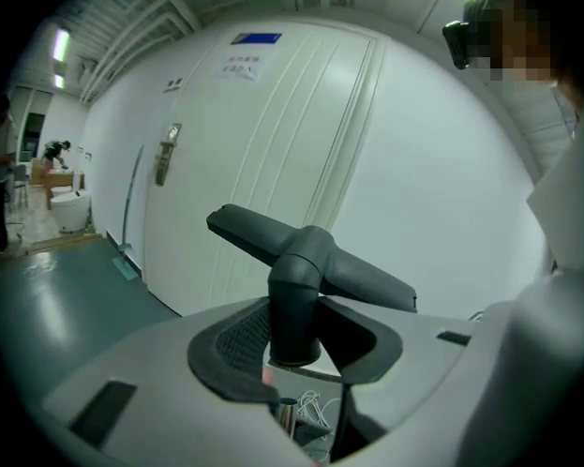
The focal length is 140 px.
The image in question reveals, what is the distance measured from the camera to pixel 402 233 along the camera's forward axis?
49.8cm

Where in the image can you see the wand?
(287, 416)

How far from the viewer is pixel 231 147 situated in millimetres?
529

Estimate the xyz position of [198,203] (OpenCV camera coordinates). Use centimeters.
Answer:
(-43.9, -14.1, 58.9)

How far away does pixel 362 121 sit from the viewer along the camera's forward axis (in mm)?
449

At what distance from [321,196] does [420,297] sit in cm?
70.3

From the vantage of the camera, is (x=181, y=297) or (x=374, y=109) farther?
(x=181, y=297)

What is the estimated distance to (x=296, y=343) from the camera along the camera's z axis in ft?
0.292

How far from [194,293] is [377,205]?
1.012 meters

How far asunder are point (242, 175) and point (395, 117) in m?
0.714

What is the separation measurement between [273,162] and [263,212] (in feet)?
0.666

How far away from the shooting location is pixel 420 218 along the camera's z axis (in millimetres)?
478

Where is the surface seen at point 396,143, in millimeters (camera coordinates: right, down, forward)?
(430, -373, 446)

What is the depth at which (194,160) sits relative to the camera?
1.823 feet

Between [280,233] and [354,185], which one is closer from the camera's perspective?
[280,233]

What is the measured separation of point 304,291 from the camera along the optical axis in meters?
0.093

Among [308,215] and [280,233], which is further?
[308,215]

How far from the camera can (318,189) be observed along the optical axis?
52.3 centimetres
